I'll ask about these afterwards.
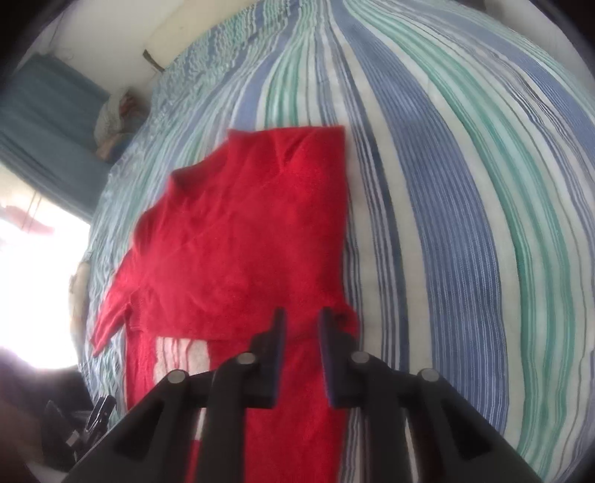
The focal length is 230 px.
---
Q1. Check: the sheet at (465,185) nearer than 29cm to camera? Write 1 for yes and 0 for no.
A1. 1

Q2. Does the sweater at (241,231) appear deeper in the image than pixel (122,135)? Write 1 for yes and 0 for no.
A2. 0

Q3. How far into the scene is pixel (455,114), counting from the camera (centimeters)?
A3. Roughly 13.4cm.

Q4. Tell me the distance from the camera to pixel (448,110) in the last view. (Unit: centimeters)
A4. Around 13.8cm.

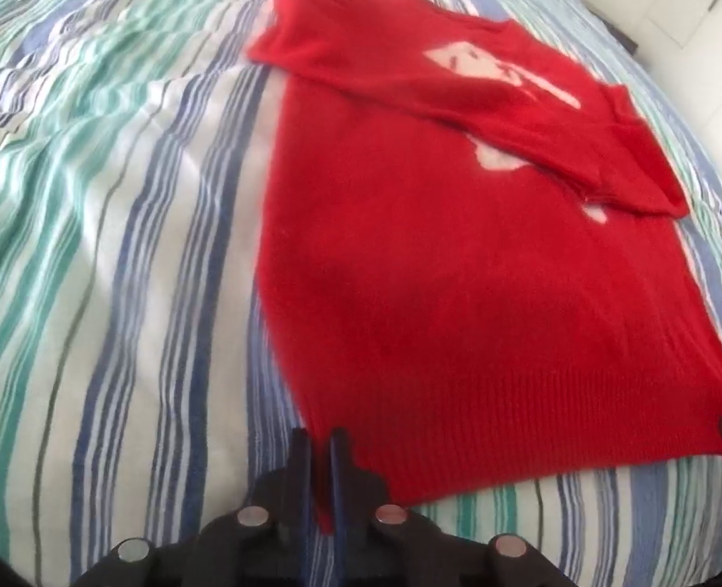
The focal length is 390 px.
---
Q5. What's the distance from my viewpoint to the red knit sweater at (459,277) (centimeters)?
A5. It's 16.3cm away.

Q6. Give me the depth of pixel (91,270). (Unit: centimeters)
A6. Around 12.6cm.

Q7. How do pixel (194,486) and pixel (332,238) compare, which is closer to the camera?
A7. Pixel (194,486) is closest.

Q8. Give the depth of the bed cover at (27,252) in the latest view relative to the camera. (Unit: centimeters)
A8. Around 12.3cm.

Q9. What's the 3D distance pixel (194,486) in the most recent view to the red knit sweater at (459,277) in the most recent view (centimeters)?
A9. Around 13.1cm.

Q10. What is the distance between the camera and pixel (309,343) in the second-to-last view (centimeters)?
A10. 13.9cm, roughly.

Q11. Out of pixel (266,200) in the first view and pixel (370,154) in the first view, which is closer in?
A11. Pixel (370,154) in the first view is closest.

